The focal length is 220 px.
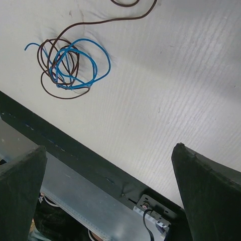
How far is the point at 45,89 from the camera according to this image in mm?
347

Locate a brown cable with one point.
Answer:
(119, 19)

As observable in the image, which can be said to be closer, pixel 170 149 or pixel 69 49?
pixel 69 49

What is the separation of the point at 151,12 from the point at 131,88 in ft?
0.280

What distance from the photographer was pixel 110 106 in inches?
11.30

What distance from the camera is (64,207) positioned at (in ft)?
2.686

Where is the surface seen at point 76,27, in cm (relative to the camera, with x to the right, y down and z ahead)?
(-4.8, -10.1, 23.4)

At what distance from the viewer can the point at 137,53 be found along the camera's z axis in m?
0.214

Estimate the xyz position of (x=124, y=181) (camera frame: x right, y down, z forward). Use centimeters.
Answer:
(0.7, 11.3, 40.2)

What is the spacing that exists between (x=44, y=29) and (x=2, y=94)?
256 millimetres

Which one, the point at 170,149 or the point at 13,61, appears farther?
the point at 13,61

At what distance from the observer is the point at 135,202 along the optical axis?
434mm

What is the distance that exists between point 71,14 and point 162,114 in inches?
5.72

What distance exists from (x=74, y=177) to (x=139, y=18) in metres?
0.441

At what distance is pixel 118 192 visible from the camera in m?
0.445

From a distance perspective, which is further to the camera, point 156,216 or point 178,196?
point 156,216

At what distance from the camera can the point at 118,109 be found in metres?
0.281

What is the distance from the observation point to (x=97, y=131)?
34.3cm
